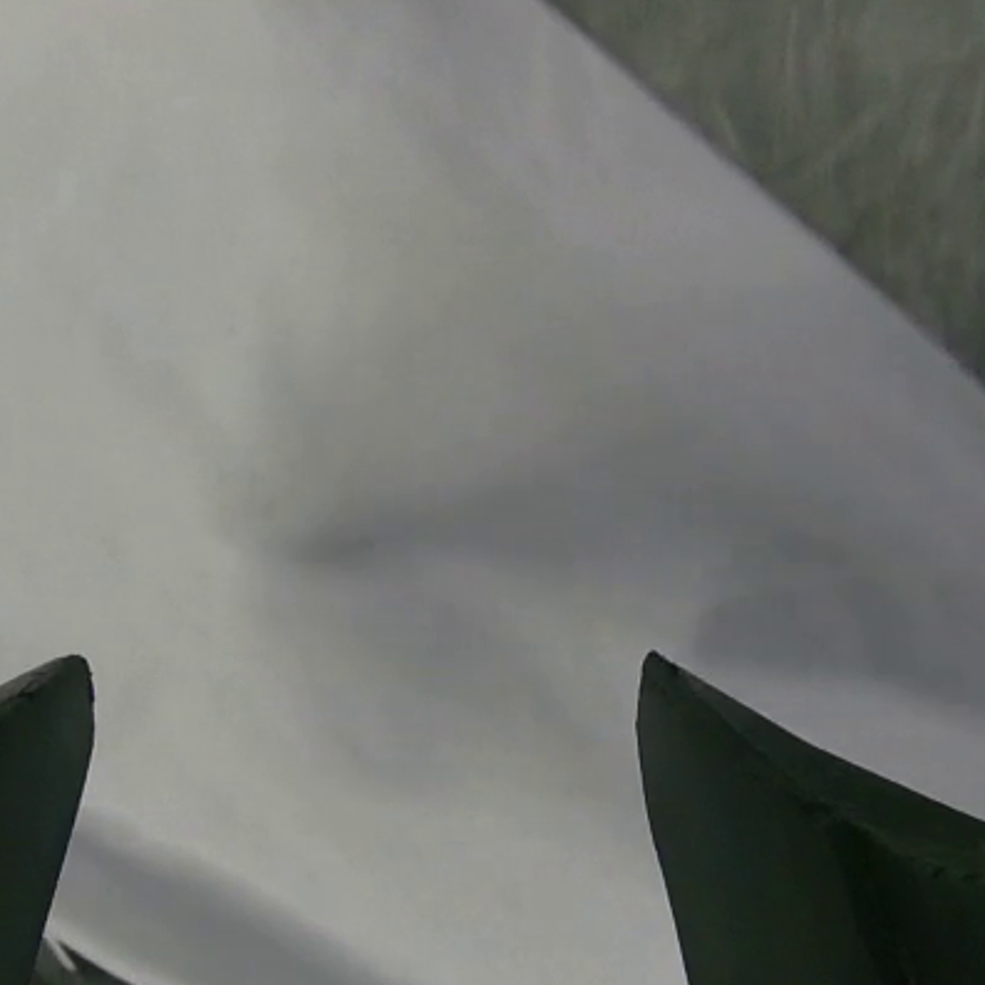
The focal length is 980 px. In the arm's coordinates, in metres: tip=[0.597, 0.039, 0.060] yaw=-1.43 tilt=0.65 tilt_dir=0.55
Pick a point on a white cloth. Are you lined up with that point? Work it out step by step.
White cloth: at (279, 341)
Going straight down, the gripper lands at: (416, 615)
Error right in the image ~ -0.023 m
Error up in the image ~ 0.049 m
Image right, in the arm's axes = (cos(yaw), sin(yaw)) = (cos(-1.43), sin(-1.43)) = (0.140, -0.990)
Image up, in the arm's axes = (-sin(yaw), cos(yaw)) = (0.990, 0.140)
Move = error right * image right + error up * image up = -0.023 * (0.140, -0.990) + 0.049 * (0.990, 0.140) = (0.045, 0.030) m
New position = tip + move = (0.597, 0.039) + (0.045, 0.030) = (0.642, 0.069) m
Length of the move = sqrt(0.045**2 + 0.030**2) = 0.054 m
Lined up (within 0.02 m)? 0.054 >= 0.02, so no
